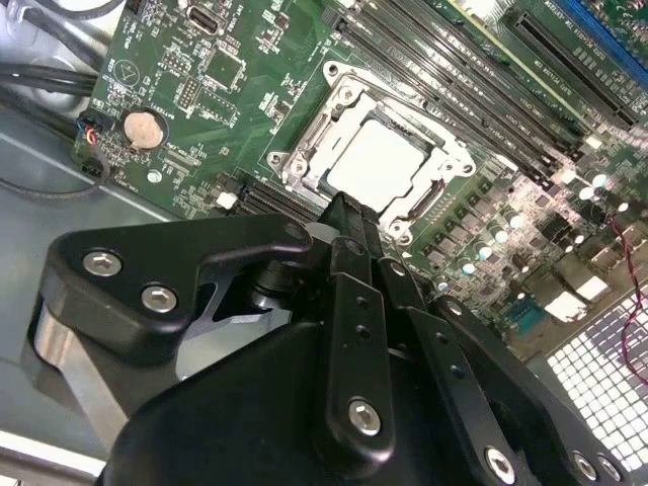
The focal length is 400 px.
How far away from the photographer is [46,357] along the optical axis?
0.247 ft

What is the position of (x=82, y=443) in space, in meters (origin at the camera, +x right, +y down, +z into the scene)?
(-0.072, 0.061, 0.119)

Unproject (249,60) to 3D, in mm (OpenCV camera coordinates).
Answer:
(-37, -90, 200)

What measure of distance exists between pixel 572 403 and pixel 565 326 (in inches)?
1.94

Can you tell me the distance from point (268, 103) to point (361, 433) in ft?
0.604

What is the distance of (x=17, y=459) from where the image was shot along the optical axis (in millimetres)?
114

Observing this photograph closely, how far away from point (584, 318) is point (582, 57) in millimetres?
155

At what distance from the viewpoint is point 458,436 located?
69mm

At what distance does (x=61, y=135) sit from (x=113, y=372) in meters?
0.216

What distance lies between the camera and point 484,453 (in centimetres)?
6.7

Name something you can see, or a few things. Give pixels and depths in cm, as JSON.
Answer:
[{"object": "cpu", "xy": [380, 163], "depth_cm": 22.1}, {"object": "metal-framed socket", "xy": [305, 152], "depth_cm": 22.0}]

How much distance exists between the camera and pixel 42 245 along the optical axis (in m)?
0.175

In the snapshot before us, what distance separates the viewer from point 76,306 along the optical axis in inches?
2.65

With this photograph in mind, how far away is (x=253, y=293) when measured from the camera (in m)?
0.112

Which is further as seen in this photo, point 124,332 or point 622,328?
point 622,328

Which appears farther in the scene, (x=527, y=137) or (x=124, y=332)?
(x=527, y=137)

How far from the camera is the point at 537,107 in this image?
8.41 inches
